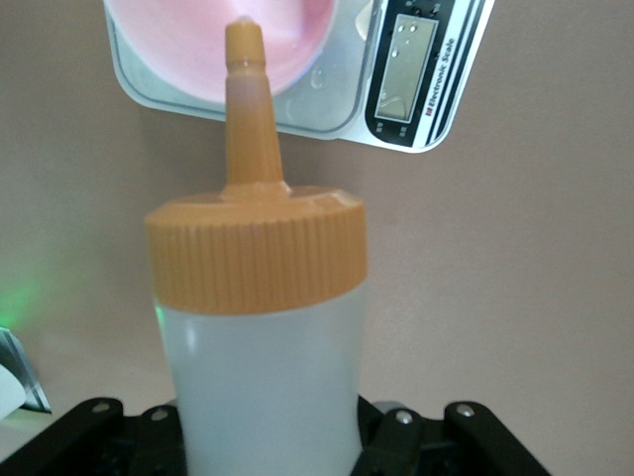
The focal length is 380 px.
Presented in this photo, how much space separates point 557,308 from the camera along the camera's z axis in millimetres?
314

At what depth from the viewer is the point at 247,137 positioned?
218 mm

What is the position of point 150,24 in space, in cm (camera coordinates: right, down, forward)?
(-6.1, -7.7, 13.6)

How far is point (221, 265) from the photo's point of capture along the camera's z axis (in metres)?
0.072

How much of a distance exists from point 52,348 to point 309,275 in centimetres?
52.7

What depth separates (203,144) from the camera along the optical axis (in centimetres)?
28.2

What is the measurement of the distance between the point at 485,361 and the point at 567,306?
9.0 cm

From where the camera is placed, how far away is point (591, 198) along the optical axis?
258 mm

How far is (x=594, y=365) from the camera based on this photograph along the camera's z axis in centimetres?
34.2

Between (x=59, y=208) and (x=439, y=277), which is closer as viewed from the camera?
(x=439, y=277)

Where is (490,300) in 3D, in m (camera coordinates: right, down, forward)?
(0.144, 0.051, 0.320)

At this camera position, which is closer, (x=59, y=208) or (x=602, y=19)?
(x=602, y=19)

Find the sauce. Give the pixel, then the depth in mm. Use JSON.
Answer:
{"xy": [260, 298], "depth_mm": 73}

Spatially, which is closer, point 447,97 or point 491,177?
point 447,97

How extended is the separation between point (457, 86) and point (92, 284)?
14.93 inches

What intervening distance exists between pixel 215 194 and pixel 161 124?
6.3 centimetres

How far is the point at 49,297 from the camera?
16.35 inches

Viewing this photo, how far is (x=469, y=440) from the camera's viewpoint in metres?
0.093

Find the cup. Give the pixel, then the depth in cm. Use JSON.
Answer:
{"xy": [213, 45], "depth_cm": 17.5}
